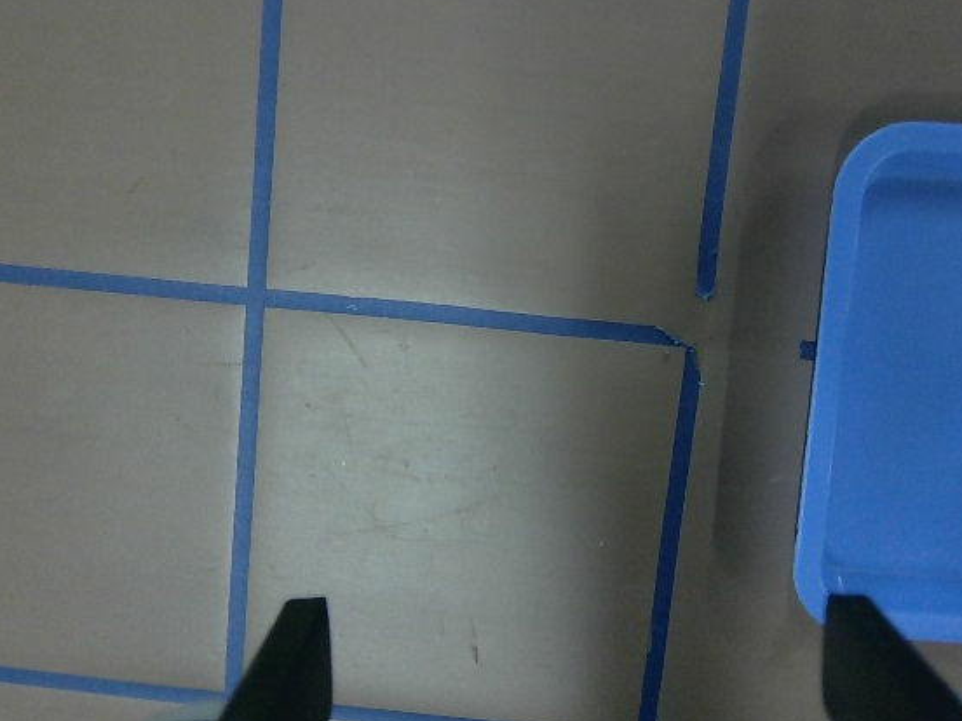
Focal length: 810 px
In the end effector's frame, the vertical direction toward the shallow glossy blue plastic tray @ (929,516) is down.
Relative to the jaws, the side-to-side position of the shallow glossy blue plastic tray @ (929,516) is 21.5 centimeters to the right.
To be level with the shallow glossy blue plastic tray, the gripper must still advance 27.8 centimeters.
